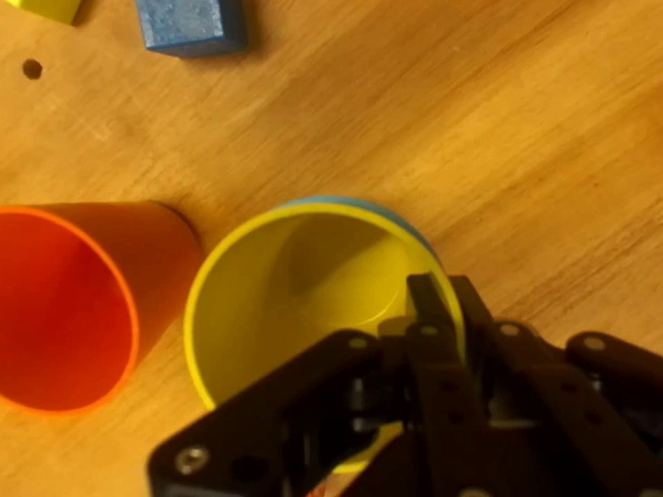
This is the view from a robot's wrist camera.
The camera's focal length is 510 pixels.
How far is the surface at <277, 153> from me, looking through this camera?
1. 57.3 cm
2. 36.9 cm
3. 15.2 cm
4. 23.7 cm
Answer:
4.
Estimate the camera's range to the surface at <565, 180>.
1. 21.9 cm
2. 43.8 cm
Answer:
1.
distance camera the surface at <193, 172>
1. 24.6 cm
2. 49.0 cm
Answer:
1.
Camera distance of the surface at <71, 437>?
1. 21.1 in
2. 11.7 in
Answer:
2.
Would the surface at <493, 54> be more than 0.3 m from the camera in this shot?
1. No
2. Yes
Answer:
1.
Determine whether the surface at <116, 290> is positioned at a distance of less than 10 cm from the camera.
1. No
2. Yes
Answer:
1.
